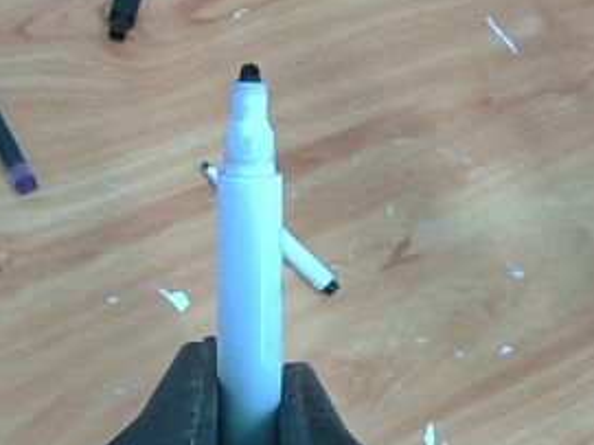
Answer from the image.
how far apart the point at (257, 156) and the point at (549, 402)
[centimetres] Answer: 35.0
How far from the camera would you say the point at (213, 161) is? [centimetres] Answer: 41.2
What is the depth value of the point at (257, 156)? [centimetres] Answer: 11.4
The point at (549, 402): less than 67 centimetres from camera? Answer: Yes.
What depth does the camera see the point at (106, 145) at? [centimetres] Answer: 39.7
